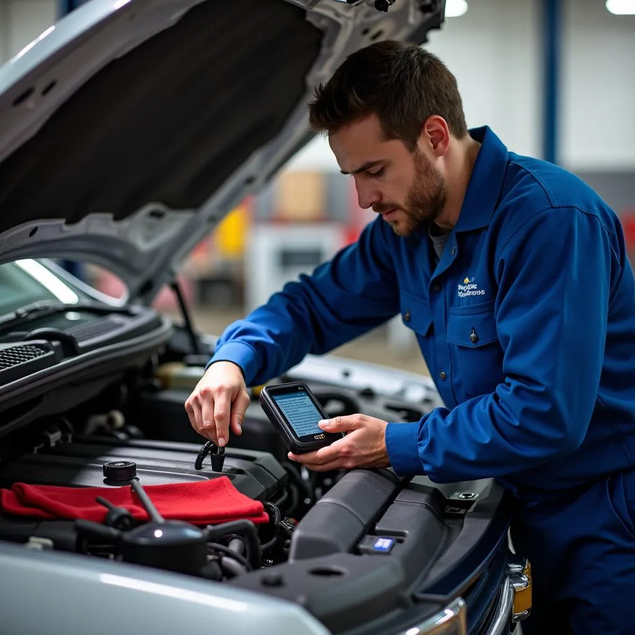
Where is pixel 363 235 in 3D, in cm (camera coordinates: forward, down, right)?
(188, -20, 11)

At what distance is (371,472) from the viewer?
56.6 inches

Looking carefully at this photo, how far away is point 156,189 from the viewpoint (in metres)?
2.11

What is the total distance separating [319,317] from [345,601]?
966mm

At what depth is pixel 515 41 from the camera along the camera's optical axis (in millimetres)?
7766

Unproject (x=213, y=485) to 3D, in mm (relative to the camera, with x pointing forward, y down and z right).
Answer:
(1433, 310, -193)

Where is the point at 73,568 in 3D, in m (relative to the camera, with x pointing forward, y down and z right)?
(1.06, 0.34, -0.33)

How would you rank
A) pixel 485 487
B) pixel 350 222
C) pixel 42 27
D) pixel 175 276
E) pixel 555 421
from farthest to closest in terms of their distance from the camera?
pixel 350 222 → pixel 42 27 → pixel 175 276 → pixel 485 487 → pixel 555 421

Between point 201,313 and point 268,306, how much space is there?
7422mm

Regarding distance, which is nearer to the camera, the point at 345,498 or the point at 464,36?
the point at 345,498

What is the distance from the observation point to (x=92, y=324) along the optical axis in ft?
6.49

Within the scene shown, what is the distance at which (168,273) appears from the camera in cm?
249

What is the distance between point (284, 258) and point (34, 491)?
6.73 metres

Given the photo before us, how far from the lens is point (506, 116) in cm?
776

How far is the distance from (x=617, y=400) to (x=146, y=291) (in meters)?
1.54

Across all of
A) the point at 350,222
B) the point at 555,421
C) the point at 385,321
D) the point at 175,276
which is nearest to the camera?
the point at 555,421

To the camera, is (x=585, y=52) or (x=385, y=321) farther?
(x=585, y=52)

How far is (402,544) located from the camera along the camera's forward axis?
1.20 metres

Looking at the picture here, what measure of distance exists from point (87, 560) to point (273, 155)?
4.93 feet

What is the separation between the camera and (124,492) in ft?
4.52

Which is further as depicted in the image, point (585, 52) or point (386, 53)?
point (585, 52)

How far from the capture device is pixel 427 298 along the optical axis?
1667mm

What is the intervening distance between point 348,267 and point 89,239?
73 cm
